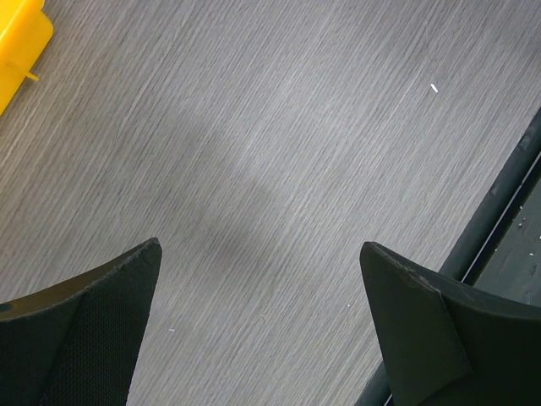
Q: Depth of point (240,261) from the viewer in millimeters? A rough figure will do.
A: 256
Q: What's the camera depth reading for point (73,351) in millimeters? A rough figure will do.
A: 80
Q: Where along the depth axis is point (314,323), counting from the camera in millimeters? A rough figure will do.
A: 273
